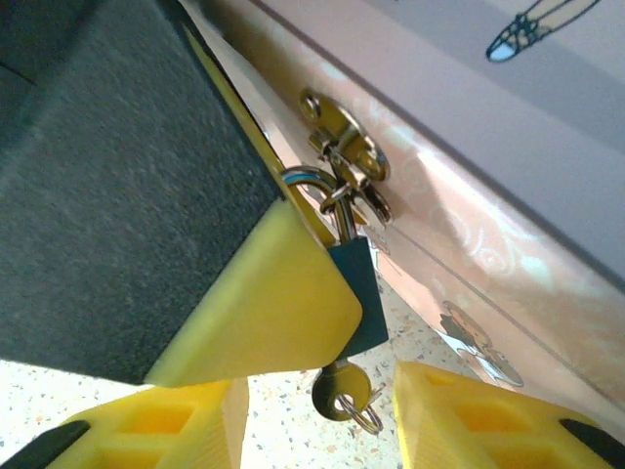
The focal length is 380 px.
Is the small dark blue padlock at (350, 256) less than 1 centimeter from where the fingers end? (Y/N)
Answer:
N
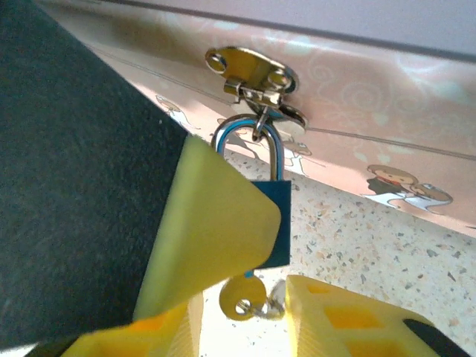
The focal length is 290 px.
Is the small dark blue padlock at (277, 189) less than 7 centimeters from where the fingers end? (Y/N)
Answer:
Y
